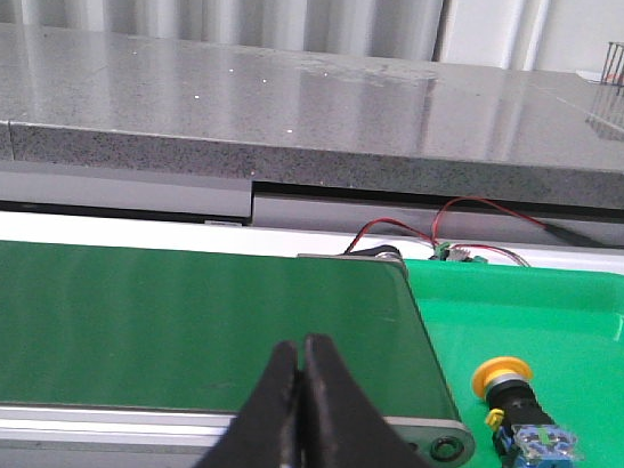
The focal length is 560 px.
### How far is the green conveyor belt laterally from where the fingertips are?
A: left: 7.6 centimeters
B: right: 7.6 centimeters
A

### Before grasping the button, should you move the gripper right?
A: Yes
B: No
A

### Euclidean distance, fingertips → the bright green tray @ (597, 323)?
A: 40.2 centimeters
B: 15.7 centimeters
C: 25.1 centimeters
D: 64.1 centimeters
A

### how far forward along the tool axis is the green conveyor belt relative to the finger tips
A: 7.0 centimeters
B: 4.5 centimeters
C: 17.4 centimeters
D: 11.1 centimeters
C

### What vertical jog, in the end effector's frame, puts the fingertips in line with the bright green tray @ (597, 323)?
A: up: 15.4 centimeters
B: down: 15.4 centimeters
B

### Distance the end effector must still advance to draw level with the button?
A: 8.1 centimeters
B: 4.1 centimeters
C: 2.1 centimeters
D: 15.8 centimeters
D

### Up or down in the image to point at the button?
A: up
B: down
B

